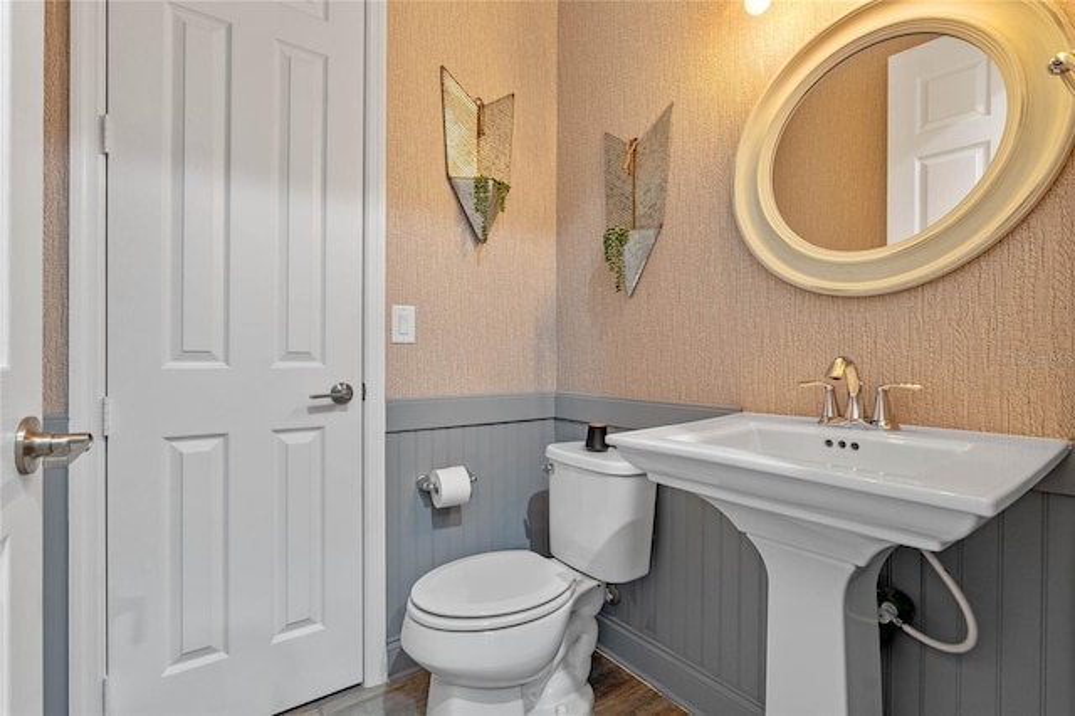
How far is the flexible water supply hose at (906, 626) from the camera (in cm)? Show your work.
Endpoints: (890, 588), (963, 654)
Physical size ≈ 18.5 cm
Size in pixels = √((963 - 890)² + (654 - 588)²) = 98 px
Focal length ≈ 540 px
Depth = focal length · physical size / size in pixels = 540 · 18.5 / 98 = 101.9 cm
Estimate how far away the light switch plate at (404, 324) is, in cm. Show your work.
Endpoints: (403, 304), (403, 344)
Physical size ≈ 12.4 cm
Size in pixels = 344 - 304 = 40 px
Depth = focal length · physical size / size in pixels = 540 · 12.4 / 40 = 167.4 cm
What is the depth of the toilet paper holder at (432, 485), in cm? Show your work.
Endpoints: (416, 482), (477, 476)
Physical size ≈ 19.6 cm
Size in pixels = √((477 - 416)² + (482 - 476)²) = 61 px
Depth = focal length · physical size / size in pixels = 540 · 19.6 / 61 = 173.5 cm
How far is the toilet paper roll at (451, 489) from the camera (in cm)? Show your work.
Endpoints: (451, 466), (451, 508)
Physical size ≈ 13.0 cm
Size in pixels = 508 - 466 = 42 px
Depth = focal length · physical size / size in pixels = 540 · 13.0 / 42 = 167.1 cm
